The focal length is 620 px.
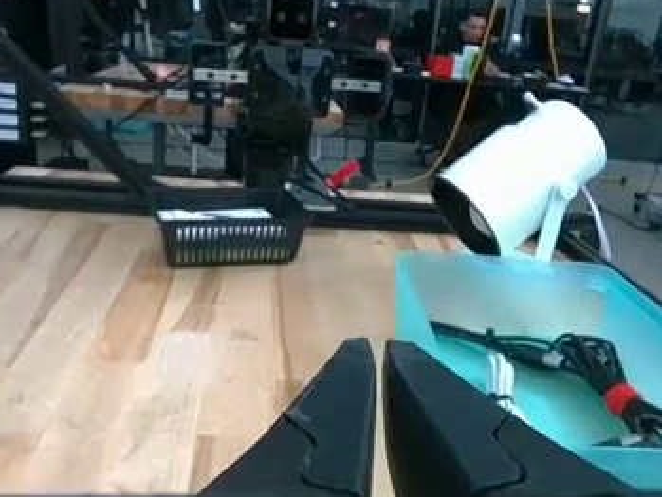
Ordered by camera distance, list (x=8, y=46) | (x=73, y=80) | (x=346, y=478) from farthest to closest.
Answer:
(x=73, y=80)
(x=8, y=46)
(x=346, y=478)

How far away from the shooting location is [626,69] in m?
4.555

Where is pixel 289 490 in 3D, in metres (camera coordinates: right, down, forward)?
(-0.004, 0.023, 0.058)

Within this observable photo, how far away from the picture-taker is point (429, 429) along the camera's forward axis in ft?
0.250

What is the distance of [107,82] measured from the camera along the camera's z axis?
5.792 ft

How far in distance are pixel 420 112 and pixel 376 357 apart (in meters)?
3.832

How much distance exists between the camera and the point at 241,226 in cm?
60.6

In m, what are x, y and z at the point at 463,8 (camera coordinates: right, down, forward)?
(0.948, -1.711, 4.424)

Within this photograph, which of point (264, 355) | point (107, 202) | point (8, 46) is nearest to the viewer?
point (264, 355)

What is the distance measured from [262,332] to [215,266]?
0.448 feet

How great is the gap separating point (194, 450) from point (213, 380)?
75 mm

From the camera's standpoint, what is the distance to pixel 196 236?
1.941 ft

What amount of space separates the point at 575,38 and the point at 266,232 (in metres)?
4.577

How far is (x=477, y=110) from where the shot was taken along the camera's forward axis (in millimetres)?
4001

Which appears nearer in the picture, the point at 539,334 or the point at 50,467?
the point at 50,467

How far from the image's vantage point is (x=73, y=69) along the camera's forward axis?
180.7cm

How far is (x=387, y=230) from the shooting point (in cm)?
76.6

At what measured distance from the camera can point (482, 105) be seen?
3.955 m

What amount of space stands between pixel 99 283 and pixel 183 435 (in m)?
0.230

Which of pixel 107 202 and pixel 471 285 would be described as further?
pixel 107 202

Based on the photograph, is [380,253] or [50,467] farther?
[380,253]

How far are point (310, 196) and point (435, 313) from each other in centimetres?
29.1

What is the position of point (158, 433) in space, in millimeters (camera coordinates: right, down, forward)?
(-104, 111, 368)
